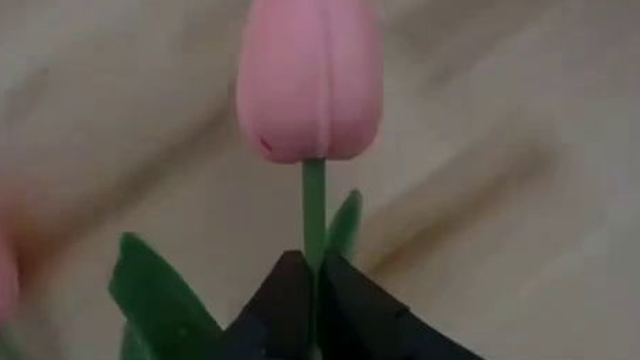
the pink-budded artificial tulip at (308, 60) depth ... 0.084 m.
distance camera to point (488, 307) ... 0.151 m.
point (28, 154) z distance from camera ... 0.131 m.
point (639, 119) depth estimate ... 0.157 m.
